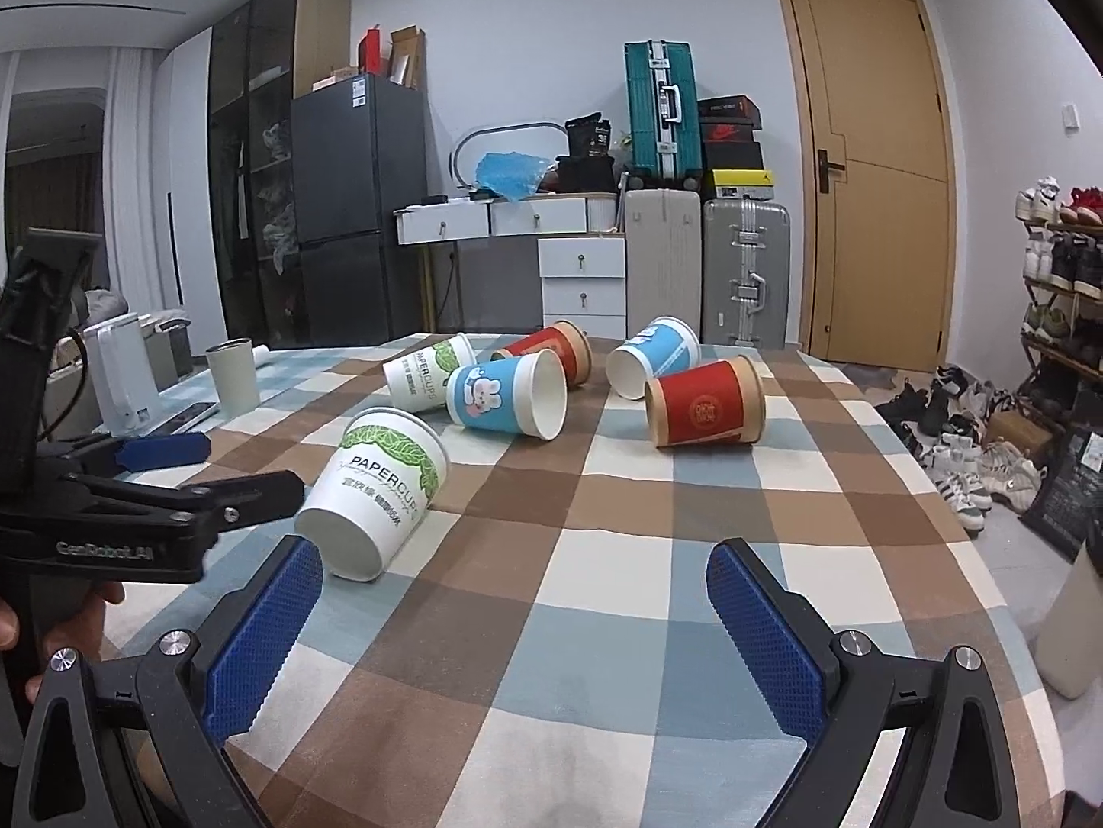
Which way should the camera turn, right or left, for the phone to still be visible after whatever is at the centre of the current view has left the frame?
left
In the camera image, which way does the gripper travel when it goes straight from the blue bunny cup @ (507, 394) over to the phone: right or left?
left
Which of the phone or the blue bunny cup could a straight wire from the camera reach using the shorter length?
the blue bunny cup
